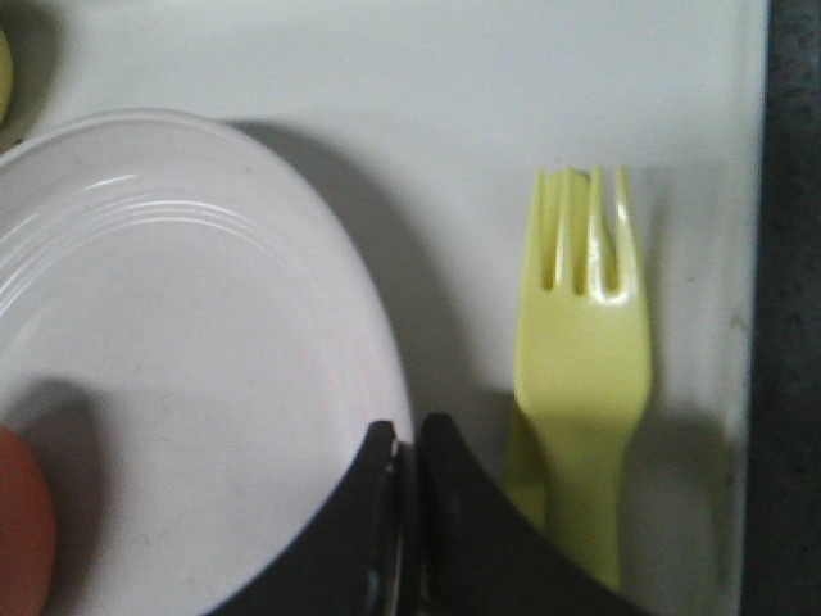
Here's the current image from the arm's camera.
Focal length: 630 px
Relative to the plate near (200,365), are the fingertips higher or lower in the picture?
Lower.
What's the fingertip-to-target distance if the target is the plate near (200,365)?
About 0.067 meters.
